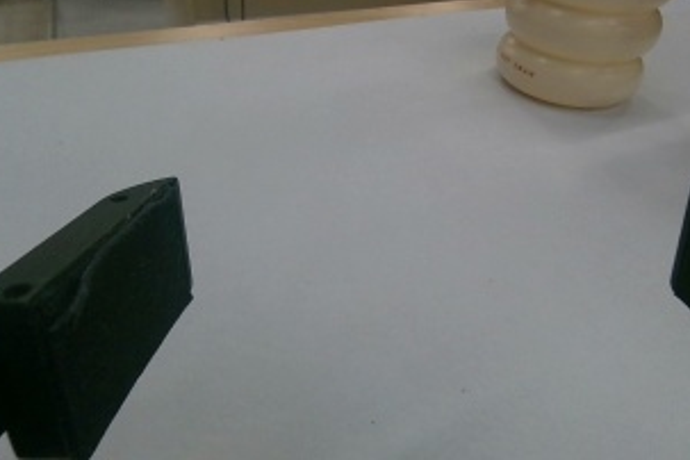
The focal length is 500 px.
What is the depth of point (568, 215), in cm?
23.8
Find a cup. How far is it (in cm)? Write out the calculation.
Position in the image: (590, 17)
Edge pixels: (506, 0), (657, 36)
Span in the image = sqrt((657 - 506)^2 + (36 - 0)^2) = 155 px
Actual span ≈ 9.8 cm
Depth = focal length * actual span / span in the image = 500 * 9.8 / 155 = 31.6 cm
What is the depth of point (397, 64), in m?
0.38
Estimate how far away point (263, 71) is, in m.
0.35
